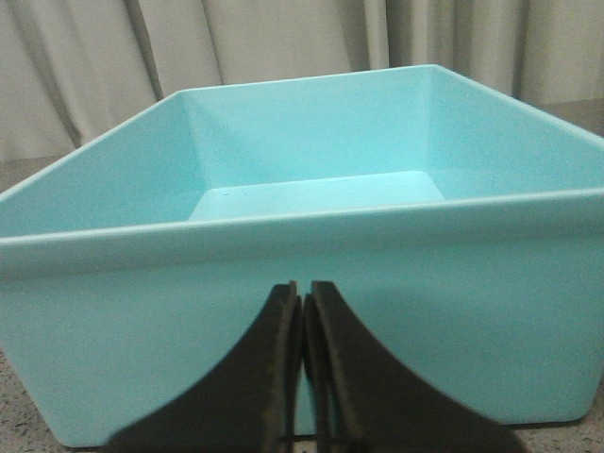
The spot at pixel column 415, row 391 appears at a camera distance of 70 millimeters.
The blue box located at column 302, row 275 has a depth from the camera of 150 millimeters.
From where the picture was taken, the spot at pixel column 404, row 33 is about 642 millimeters away.
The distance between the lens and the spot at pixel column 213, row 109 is 427 millimeters.
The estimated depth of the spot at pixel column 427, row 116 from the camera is 406 millimeters.
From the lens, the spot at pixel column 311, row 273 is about 150 millimeters away.
